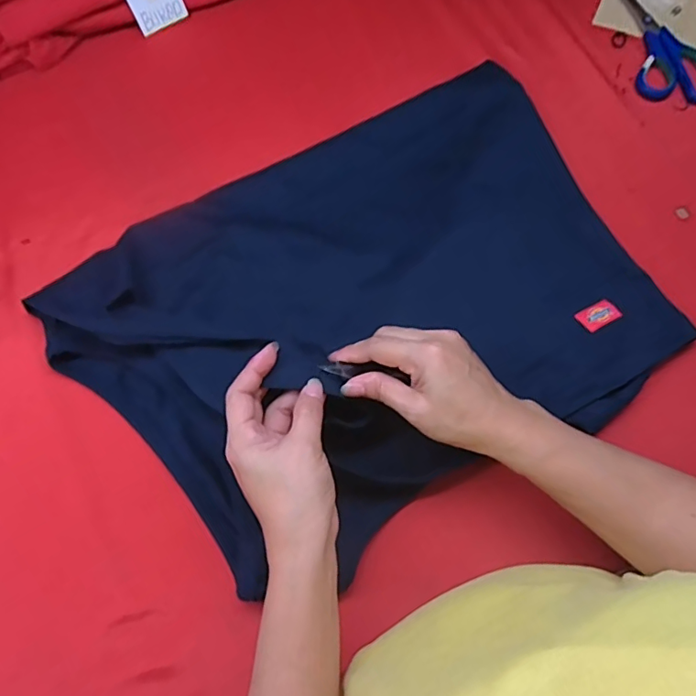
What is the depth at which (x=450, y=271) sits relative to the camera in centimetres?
48.3

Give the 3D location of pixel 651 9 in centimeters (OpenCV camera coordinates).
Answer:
(33.2, -36.7, 61.0)

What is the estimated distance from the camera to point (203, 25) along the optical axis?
0.60m

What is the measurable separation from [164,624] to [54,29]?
0.59 metres

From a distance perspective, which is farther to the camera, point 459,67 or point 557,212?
point 459,67

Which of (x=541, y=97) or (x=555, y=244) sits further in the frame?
(x=541, y=97)

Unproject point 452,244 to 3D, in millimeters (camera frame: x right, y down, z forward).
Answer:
(96, -94, 493)

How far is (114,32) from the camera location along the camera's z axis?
1.953 feet

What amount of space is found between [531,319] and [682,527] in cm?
20.4

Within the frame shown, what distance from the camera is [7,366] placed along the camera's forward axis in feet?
1.52

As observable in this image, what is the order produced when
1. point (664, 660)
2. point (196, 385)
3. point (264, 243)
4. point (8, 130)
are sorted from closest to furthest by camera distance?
1. point (664, 660)
2. point (196, 385)
3. point (264, 243)
4. point (8, 130)

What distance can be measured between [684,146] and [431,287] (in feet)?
0.99

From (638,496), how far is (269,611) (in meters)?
0.24

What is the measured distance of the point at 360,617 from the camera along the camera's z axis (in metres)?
0.38

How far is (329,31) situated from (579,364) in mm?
428

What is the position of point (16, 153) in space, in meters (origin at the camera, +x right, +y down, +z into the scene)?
(-0.336, -0.195, 0.545)

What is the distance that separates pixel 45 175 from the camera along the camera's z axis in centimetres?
53.7

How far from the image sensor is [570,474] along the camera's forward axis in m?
0.34

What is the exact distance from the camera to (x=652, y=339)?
453 millimetres

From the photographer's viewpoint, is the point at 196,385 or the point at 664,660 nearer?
the point at 664,660

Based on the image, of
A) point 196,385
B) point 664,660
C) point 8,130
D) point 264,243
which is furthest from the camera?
point 8,130

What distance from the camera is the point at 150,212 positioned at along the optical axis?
0.51 m

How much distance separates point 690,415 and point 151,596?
467mm
